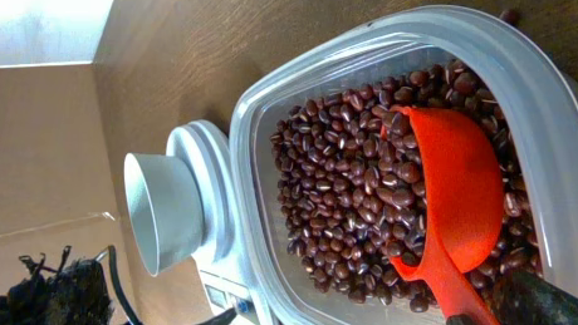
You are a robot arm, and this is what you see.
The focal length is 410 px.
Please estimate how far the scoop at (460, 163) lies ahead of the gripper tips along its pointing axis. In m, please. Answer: 0.034 m
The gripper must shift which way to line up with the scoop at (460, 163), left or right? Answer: right
